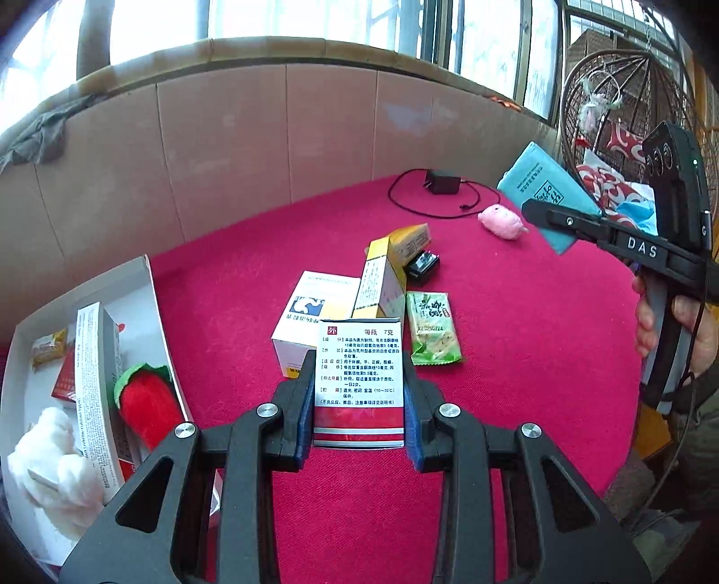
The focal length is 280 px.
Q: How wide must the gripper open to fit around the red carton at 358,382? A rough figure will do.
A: 3 cm
